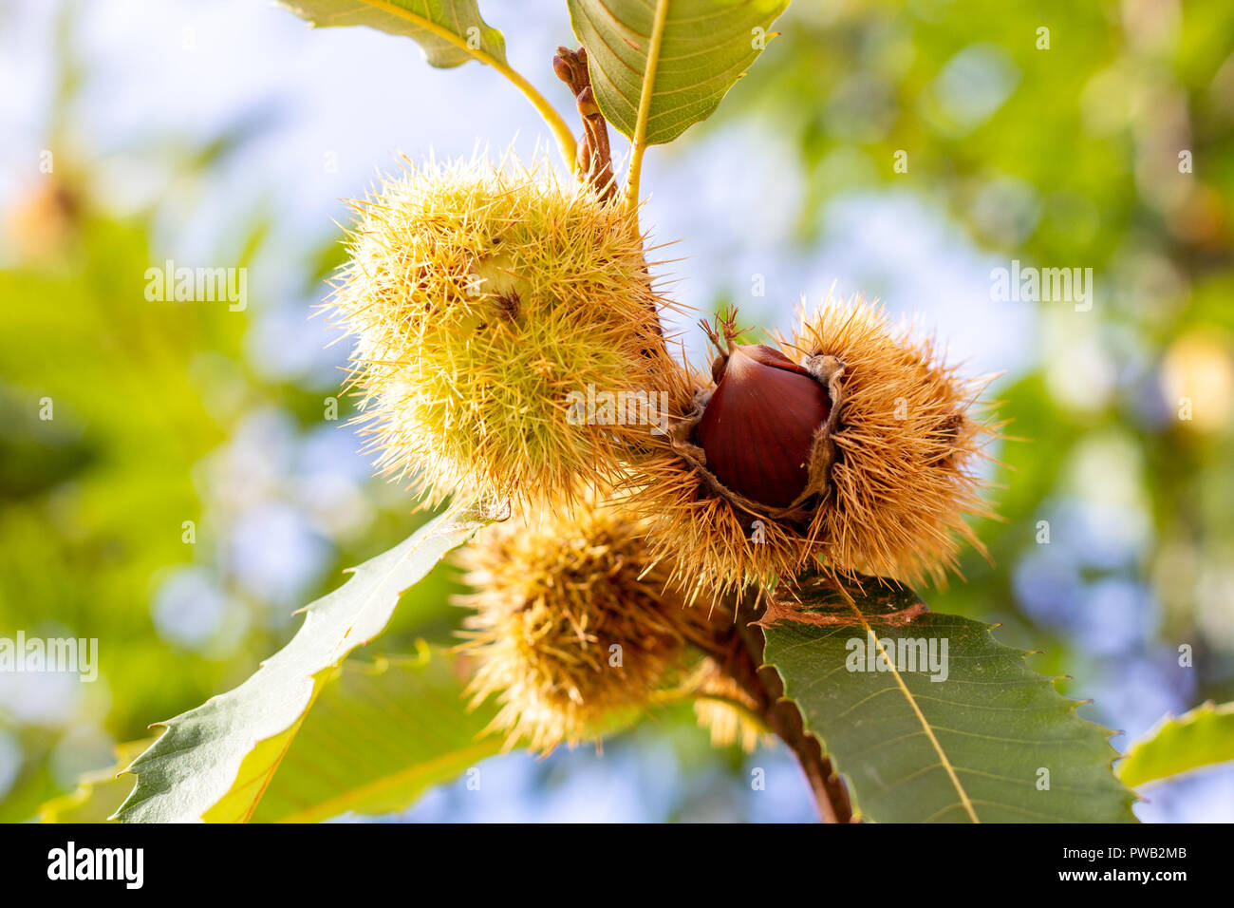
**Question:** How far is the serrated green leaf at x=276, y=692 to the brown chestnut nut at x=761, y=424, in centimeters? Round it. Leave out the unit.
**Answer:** 9

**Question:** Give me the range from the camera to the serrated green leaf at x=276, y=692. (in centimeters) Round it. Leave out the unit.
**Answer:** 18

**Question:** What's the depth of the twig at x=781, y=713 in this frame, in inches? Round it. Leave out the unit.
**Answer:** 8

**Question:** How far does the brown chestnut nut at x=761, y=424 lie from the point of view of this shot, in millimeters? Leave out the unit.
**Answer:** 188

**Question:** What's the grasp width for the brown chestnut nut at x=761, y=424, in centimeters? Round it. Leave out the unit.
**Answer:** 3

